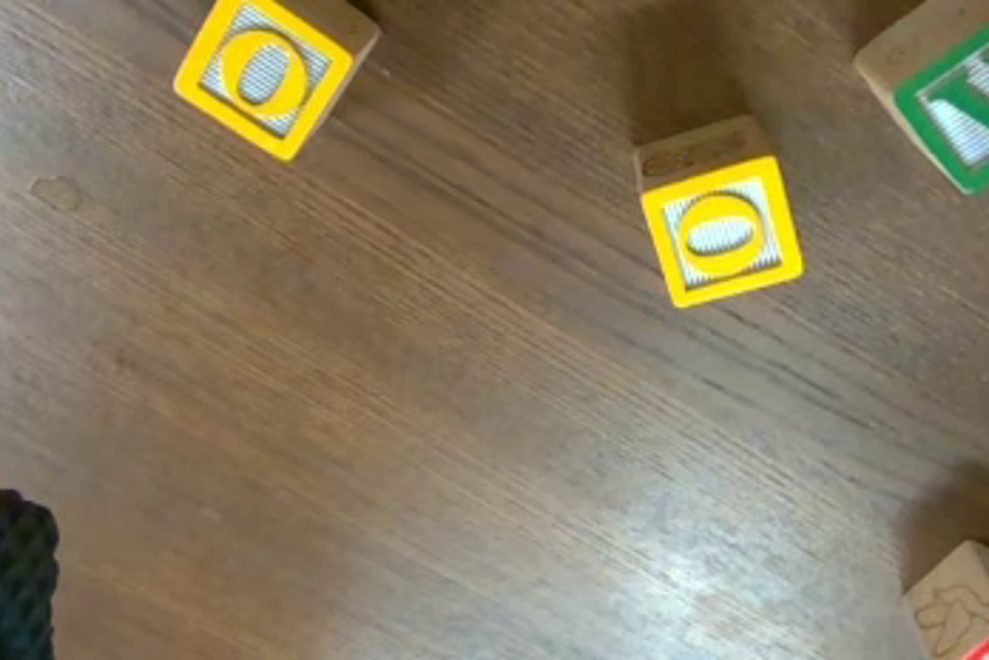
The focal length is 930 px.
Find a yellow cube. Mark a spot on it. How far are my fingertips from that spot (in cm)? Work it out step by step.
Where the fingertips would meet: at (496, 538), depth ≈ 9.5 cm
Yellow cube: at (711, 180), depth ≈ 19.9 cm
Ahead = object depth − fingertip depth = 19.9 − 9.5 = 10.4 cm
Right of the fingertips ≈ 4.5 cm
Down from the fingertips ≈ -4.0 cm
Total distance = √(ahead² + right² + down²) = √(10.4² + 4.5² + (-4.0)²) = 12.0 cm
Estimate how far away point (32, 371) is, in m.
0.27
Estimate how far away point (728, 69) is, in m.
0.22
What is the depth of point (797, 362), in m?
0.25
